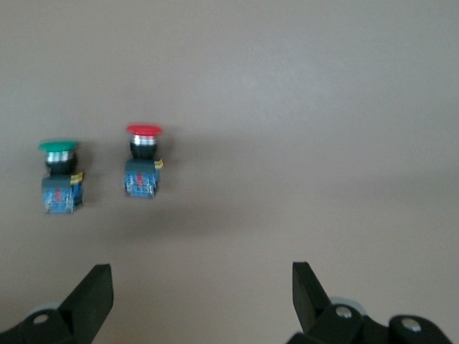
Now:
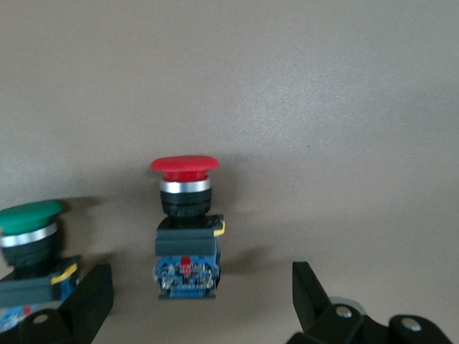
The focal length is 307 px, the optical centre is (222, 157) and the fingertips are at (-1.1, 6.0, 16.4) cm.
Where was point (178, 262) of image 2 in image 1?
[136, 179]
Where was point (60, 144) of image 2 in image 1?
[77, 109]
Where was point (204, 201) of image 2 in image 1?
[152, 150]
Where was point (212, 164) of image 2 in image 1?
[159, 131]
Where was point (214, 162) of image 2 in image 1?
[160, 131]
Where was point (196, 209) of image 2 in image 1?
[147, 154]
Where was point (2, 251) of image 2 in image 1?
[46, 163]
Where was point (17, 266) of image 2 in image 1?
[53, 172]
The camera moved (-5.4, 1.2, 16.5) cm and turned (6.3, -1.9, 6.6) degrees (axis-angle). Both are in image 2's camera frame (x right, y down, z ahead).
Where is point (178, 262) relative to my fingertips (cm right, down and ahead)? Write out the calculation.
Match in image 1: (136, 179)
Lens distortion: small
With the camera's turn undone = (136, 179) rotated by (-6.3, 1.9, -6.6) degrees = (151, 222)
Disparity in y = 222 − 262 = -40 px
Pixels from centre = 222 − 157 = 65 px
Depth = (focal length × move down − pixels from centre × move ahead) ÷ disparity = (307 × 1.2 − 65 × 16.5) ÷ (-40) = (368.4 − 1072.5) ÷ (-40) = -704.1 ÷ (-40) = 17.6 cm
Right of the camera = (x − centre x) × depth ÷ focal length = (178 − 222) × 17.6 ÷ 307 = -2.5 cm
Down from the camera = (y − centre y) × depth ÷ focal length = (262 − 157) × 17.6 ÷ 307 = 6.0 cm
From the fingertips = (right, down, depth) − fingertips = (-2.5, 6.0, 17.6) − (-1.1, 6.0, 16.4) = (-1.4, 0.0, 1.2) cm
Would closing now pinch that exact spot? maybe
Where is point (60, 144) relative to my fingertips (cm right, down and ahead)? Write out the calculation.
Match in image 1: (77, 109)
Lens distortion: small
With the camera's turn undone = (77, 109) rotated by (-6.3, 1.9, -6.6) degrees = (88, 159)
Disparity in x = 88 − 60 = 28 px
Pixels from centre = 88 − 222 = -134 px
Depth = (focal length × move right − pixels from centre × move ahead) ÷ disparity = (307 × (-5.4) − (-134) × 16.5) ÷ 28 = (-1657.8 − (-2211)) ÷ 28 = 553.2 ÷ 28 = 19.8 cm
Right of the camera = (x − centre x) × depth ÷ focal length = (60 − 222) × 19.8 ÷ 307 = -10.4 cm
Down from the camera = (y − centre y) × depth ÷ focal length = (144 − 157) × 19.8 ÷ 307 = -0.8 cm
From the fingertips = (right, down, depth) − fingertips = (-10.4, -0.8, 19.8) − (-1.1, 6.0, 16.4) = (-9.3, -6.8, 3.4) cm
Would closing now pinch that exact spot? no
